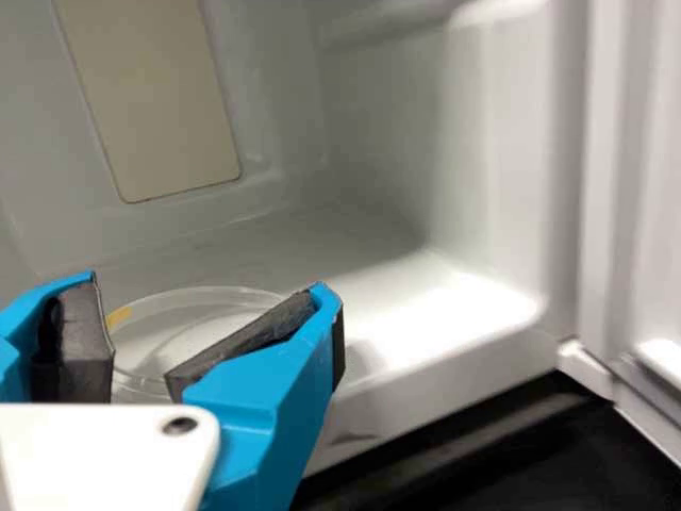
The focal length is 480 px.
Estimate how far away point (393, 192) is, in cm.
35.3
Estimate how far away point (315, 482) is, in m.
0.216
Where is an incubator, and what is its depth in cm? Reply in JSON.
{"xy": [480, 160], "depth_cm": 23.9}
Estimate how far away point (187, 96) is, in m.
0.401
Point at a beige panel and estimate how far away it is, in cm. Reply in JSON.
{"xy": [148, 96], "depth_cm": 39.2}
